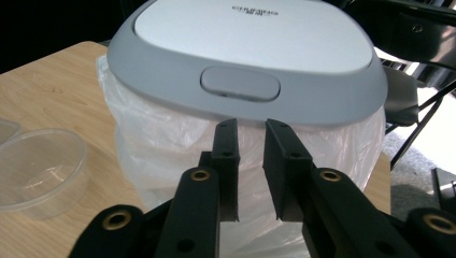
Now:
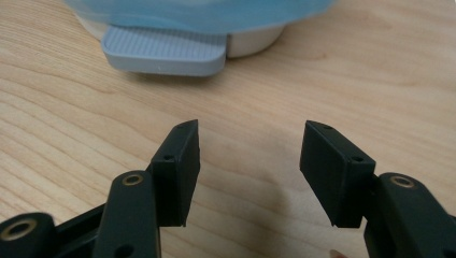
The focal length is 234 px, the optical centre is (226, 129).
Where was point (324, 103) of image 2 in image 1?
out of view
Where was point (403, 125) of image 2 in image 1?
out of view
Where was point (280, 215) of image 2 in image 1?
out of view
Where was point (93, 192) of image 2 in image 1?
out of view
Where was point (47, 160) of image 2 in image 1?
out of view
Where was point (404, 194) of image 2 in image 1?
on the gripper
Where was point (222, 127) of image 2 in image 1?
out of view
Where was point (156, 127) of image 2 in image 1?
out of view
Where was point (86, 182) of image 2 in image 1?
out of view
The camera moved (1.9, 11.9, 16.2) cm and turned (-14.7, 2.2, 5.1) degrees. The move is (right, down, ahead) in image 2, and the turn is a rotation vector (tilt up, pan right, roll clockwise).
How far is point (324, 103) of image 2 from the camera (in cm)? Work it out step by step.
Match in image 1: out of view, so can't triangulate
Estimated depth ≈ 15.3 cm
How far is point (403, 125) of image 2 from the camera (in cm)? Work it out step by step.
Match in image 1: out of view, so can't triangulate
Estimated depth ≈ 14.8 cm
